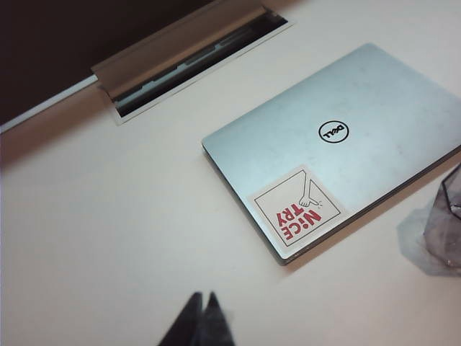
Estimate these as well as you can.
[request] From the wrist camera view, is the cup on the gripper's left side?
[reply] no
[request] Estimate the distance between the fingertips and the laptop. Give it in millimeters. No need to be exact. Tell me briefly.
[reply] Roughly 387 mm.
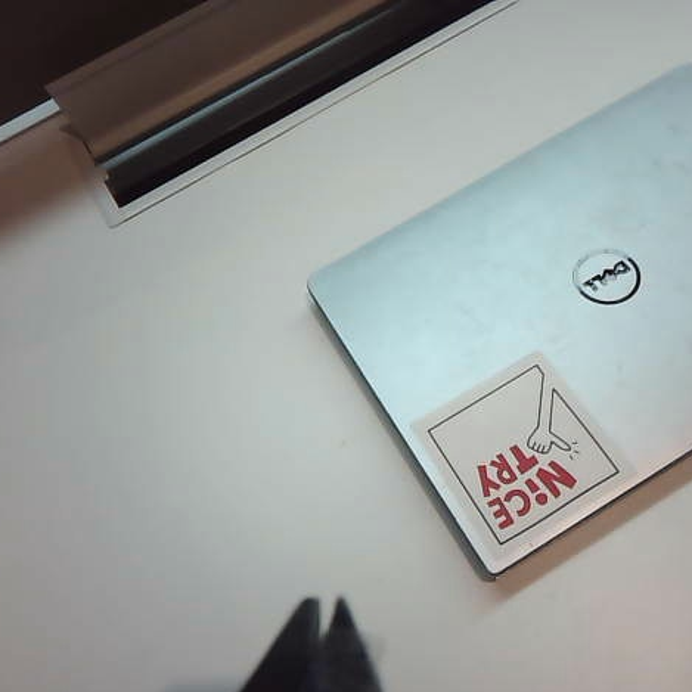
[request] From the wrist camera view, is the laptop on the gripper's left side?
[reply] no
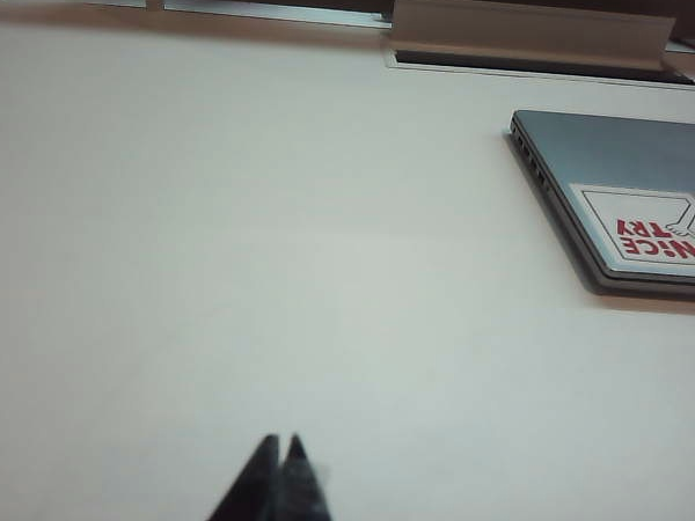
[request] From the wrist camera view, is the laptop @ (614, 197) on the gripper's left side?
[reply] no
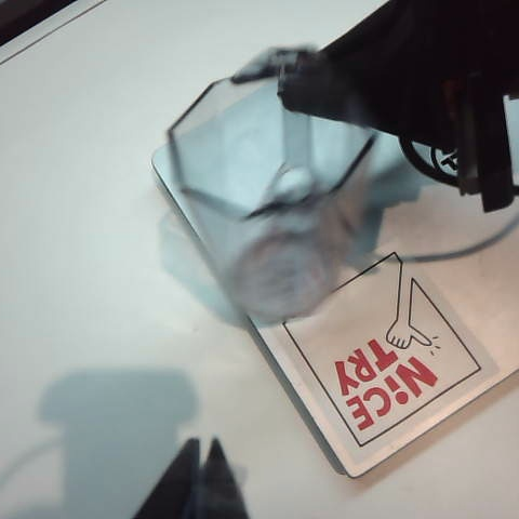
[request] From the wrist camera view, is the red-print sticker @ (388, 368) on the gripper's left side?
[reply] no
